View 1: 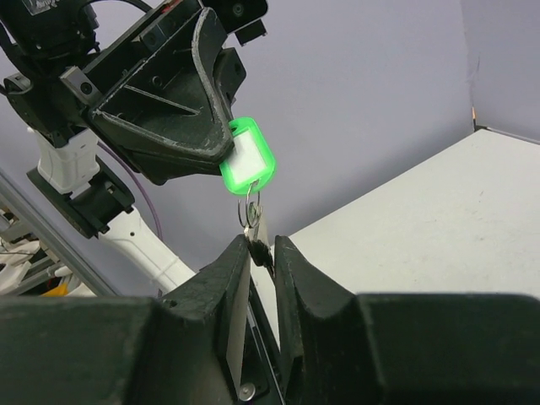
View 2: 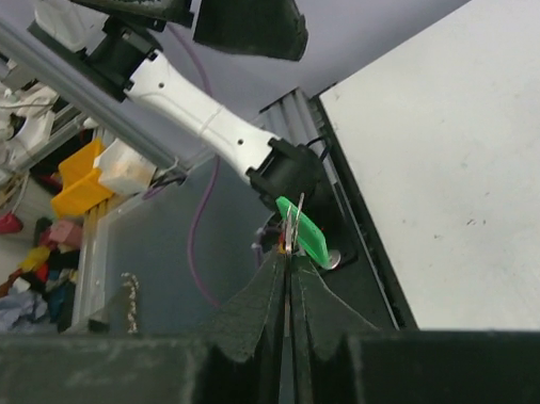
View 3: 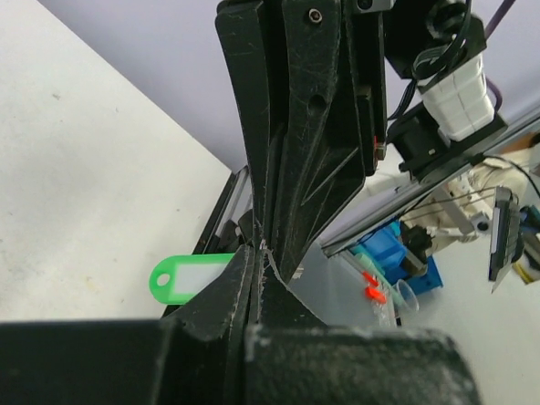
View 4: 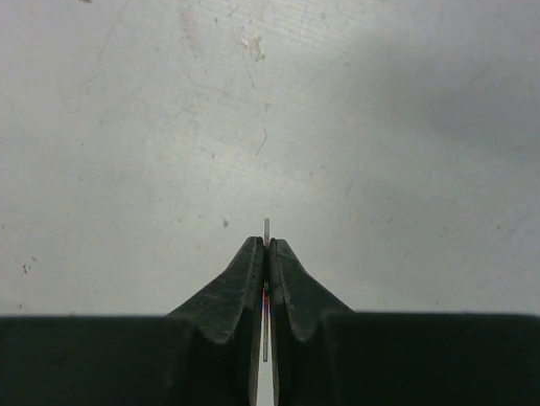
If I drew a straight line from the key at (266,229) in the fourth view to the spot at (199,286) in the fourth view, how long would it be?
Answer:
8.0 centimetres
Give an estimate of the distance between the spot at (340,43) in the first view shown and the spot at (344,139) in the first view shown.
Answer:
21.7 centimetres
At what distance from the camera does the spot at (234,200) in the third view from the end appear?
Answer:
75.5 centimetres
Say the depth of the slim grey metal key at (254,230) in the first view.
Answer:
14.6 centimetres
